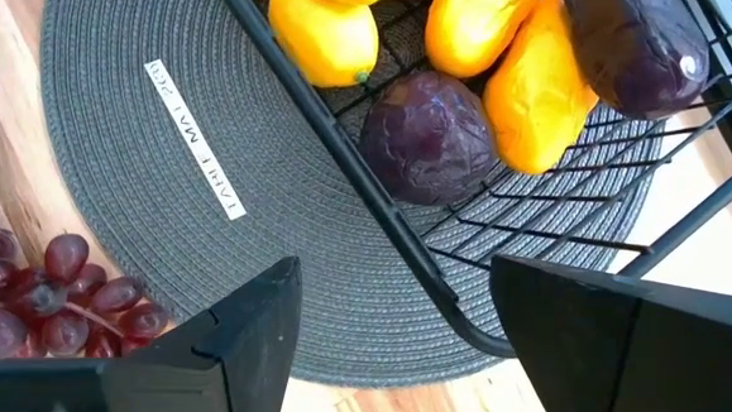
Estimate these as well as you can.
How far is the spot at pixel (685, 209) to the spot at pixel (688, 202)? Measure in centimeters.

0.5 cm

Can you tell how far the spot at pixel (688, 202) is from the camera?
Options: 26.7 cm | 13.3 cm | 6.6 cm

26.7 cm

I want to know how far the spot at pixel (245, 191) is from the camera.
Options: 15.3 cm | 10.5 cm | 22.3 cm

22.3 cm

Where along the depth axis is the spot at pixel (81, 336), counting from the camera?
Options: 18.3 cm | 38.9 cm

18.3 cm

